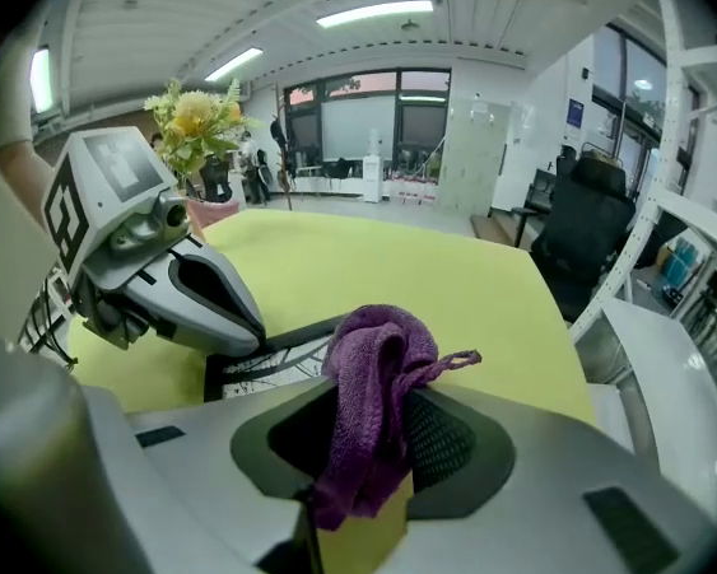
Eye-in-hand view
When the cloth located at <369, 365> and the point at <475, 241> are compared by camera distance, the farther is the point at <475, 241>.
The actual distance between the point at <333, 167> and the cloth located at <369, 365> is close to 447 cm.
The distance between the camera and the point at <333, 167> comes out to 369 cm.
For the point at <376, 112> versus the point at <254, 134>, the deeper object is the point at <254, 134>.
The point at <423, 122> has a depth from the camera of 270 cm.
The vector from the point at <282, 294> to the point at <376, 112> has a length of 426 cm.
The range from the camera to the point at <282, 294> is 24 cm.
